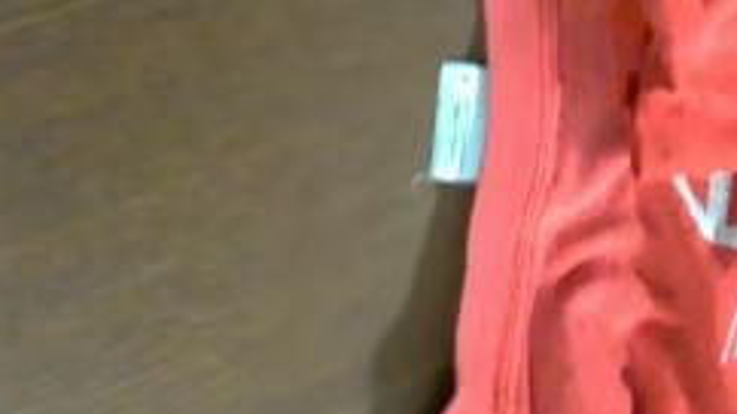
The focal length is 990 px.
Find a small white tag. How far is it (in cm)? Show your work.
Pixel: (464, 77)
Edges: (454, 179), (467, 61)
Apparent size = √((467 - 454)² + (179 - 61)²) = 119 px
Actual size ≈ 3.4 cm
Distance = focal length · actual size / apparent size = 990 · 3.4 / 119 = 28.3 cm
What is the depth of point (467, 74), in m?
0.287
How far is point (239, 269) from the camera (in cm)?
28.1
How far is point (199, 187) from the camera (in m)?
0.274
